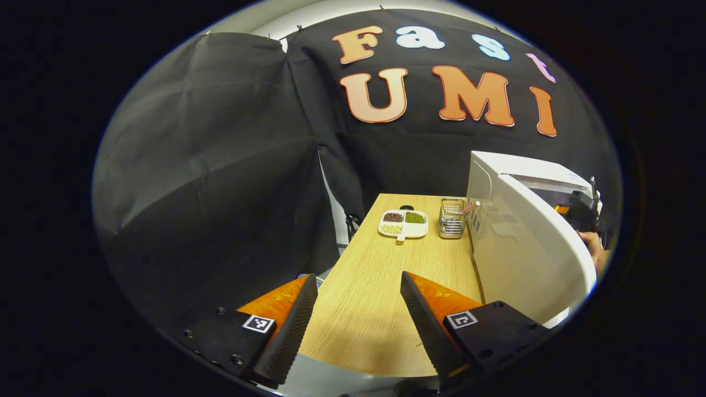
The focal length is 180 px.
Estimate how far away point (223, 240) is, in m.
0.45
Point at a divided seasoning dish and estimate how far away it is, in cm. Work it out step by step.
Position in the image: (403, 224)
Edge pixels: (378, 225), (428, 225)
Size in the image = 428 - 378 = 50 px
Actual size ~ 15.7 cm
Distance from the camera = focal length * actual size / size in the image = 180 * 15.7 / 50 = 56.5 cm
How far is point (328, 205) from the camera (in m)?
1.05
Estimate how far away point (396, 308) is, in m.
0.28
